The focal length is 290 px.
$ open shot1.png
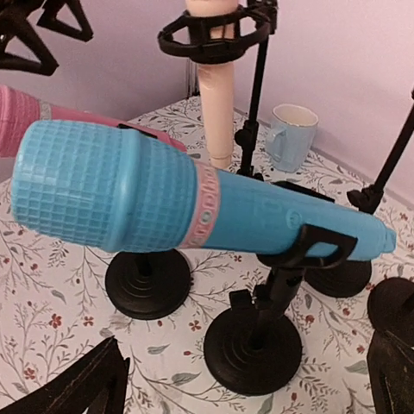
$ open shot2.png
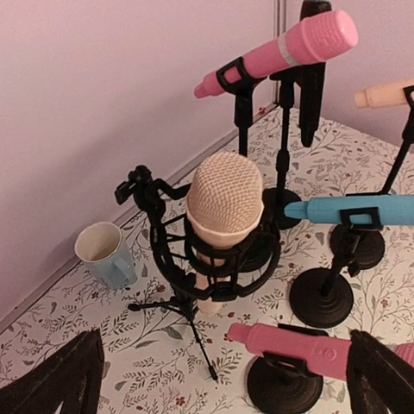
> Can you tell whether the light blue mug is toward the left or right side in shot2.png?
left
